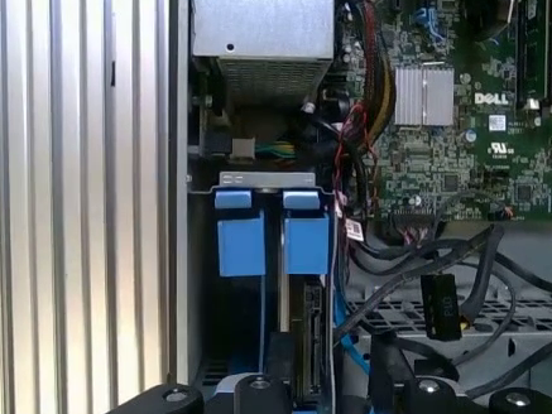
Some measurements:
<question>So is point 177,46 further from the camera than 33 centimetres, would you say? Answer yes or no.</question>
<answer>No.</answer>
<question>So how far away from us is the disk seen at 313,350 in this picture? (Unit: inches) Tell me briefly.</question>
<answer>In this image, the depth of the disk seen at 313,350 is roughly 9.5 inches.</answer>
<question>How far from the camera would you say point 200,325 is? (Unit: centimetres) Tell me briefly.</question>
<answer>The estimated depth of point 200,325 from the camera is 30.1 centimetres.</answer>
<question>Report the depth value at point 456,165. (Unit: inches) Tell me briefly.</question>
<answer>Point 456,165 sits 14.7 inches from the camera.</answer>
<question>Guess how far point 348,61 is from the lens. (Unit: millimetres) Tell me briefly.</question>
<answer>Point 348,61 lies at roughly 357 millimetres from the camera.</answer>
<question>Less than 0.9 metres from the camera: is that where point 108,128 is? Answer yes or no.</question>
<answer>Yes.</answer>
